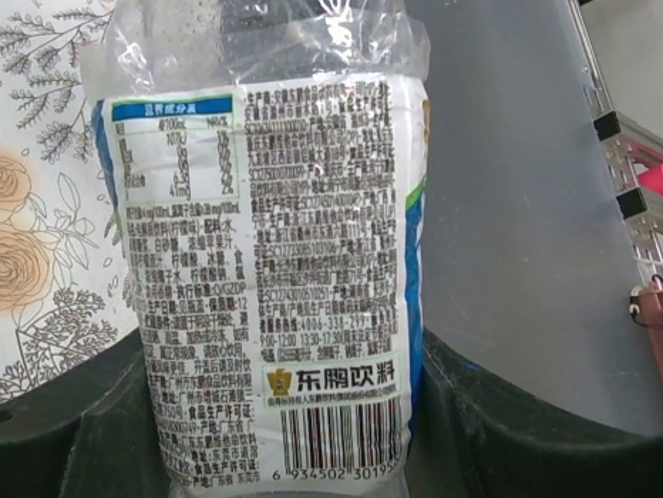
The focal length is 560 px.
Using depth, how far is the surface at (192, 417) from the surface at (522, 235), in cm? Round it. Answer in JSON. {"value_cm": 47}
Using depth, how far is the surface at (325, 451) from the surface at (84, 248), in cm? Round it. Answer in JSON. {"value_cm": 21}
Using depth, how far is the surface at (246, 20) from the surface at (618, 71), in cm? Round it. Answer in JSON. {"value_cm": 246}
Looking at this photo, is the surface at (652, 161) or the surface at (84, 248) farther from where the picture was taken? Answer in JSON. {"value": "surface at (652, 161)"}
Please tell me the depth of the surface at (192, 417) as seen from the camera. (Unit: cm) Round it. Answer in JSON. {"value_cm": 9}
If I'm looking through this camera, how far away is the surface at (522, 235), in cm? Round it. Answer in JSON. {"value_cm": 52}
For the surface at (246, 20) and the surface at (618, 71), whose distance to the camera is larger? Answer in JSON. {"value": "surface at (618, 71)"}
